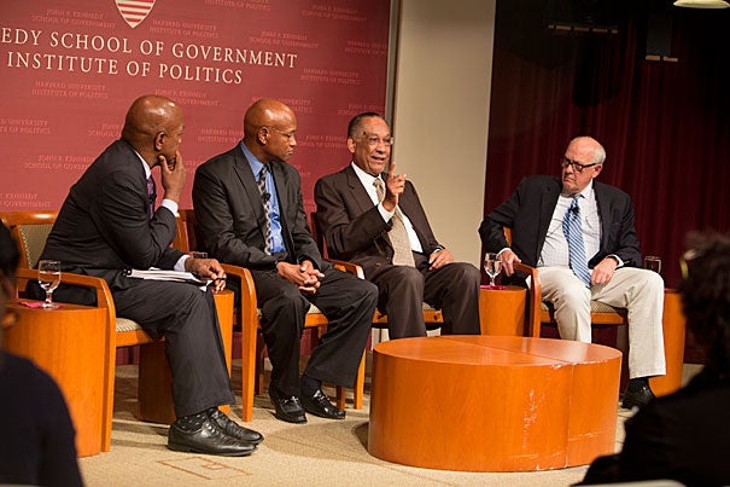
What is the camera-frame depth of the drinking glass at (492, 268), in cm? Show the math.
Edges: (493, 252), (491, 288)
Real span across the line of sight ≈ 16.6 cm
Span in the image = √((493 - 491)² + (288 - 252)²) = 36 px
Focal length ≈ 1230 px
Distance = focal length · real span / span in the image = 1230 · 16.6 / 36 = 567.2 cm
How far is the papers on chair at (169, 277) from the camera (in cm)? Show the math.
Edges: (131, 269), (211, 284)
Real span across the line of sight ≈ 30.7 cm
Span in the image = √((211 - 131)² + (284 - 269)²) = 81 px
Distance = focal length · real span / span in the image = 1230 · 30.7 / 81 = 466.2 cm
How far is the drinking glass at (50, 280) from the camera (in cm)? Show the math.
Edges: (49, 259), (49, 307)
Real span across the line of sight ≈ 16.7 cm
Span in the image = 307 - 259 = 48 px
Distance = focal length · real span / span in the image = 1230 · 16.7 / 48 = 427.9 cm
